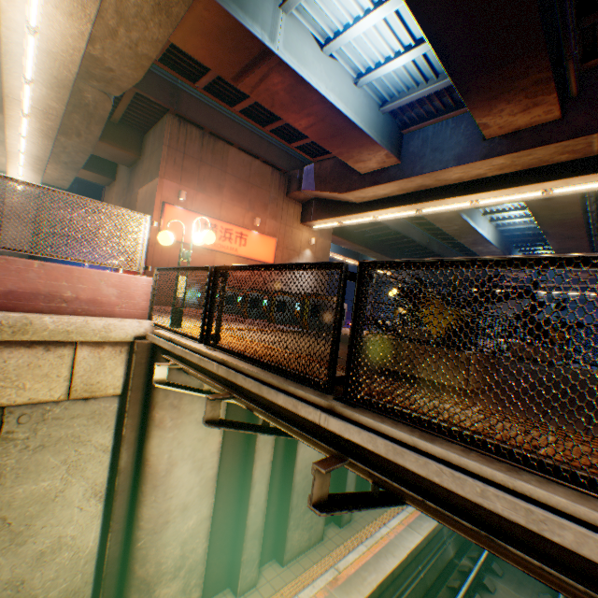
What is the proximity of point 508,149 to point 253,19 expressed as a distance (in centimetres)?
905

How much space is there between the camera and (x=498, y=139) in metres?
10.6

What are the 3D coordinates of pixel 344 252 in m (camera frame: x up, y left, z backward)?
(5.79, -5.67, -37.44)

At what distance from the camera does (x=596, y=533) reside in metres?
1.36

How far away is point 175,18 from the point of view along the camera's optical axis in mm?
6730

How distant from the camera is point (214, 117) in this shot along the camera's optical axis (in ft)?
50.3

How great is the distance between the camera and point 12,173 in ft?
55.0

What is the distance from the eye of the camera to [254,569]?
732cm

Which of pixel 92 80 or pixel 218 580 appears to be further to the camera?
pixel 92 80

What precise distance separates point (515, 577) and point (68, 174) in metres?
27.8

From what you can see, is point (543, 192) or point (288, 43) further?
point (543, 192)

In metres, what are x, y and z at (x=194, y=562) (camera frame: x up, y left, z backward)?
(-5.48, 2.16, -6.20)

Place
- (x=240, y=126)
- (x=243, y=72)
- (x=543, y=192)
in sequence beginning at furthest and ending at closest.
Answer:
(x=240, y=126) > (x=543, y=192) > (x=243, y=72)

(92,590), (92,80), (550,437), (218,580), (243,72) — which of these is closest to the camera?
(550,437)

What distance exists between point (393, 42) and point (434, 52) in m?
2.20

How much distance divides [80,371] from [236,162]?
14.1m

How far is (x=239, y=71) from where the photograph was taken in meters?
9.17

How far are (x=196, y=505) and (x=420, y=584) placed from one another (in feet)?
26.1

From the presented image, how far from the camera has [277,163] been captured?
18.3 metres

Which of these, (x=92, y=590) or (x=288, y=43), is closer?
(x=92, y=590)

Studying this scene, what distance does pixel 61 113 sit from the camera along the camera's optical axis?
10.1m

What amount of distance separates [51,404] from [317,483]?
510 cm

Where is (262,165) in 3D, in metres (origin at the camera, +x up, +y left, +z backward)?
(7.77, 2.15, -17.44)
